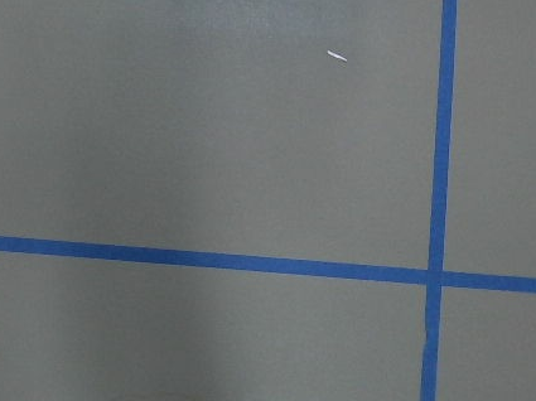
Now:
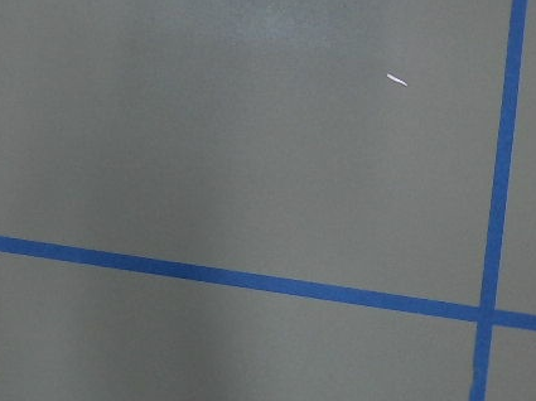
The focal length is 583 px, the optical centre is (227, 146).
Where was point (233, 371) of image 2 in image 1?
[196, 347]
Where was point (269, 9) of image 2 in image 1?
out of view
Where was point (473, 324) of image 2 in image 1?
[423, 287]
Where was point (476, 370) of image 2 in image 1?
[428, 330]
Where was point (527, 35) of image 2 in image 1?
[461, 5]
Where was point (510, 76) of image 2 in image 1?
[446, 45]
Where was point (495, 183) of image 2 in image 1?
[436, 150]
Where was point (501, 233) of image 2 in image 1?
[445, 198]
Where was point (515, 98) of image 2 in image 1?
[452, 67]
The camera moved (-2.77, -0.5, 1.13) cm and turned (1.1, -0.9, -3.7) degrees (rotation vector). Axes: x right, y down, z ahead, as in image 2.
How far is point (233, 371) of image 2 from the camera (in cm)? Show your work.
Match in image 1: (196, 347)
Lens distortion: small
Corrected for the turn = (196, 347) rotated by (-1.1, 0.9, 3.7) degrees = (192, 357)
Disparity in x = 192 - 233 = -41 px
Pixels from centre = 192 - 227 = -35 px
Depth = (focal length × move right - pixels from centre × move ahead) / disparity = (583 × (-2.77) - (-35) × 1.13) / (-41) = (-1614.91 - (-39.55)) / (-41) = -1575.36 / (-41) = 38.4 cm
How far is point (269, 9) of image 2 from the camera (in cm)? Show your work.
Match in image 1: out of view, so can't triangulate
Depth by eye ≈ 39.8 cm
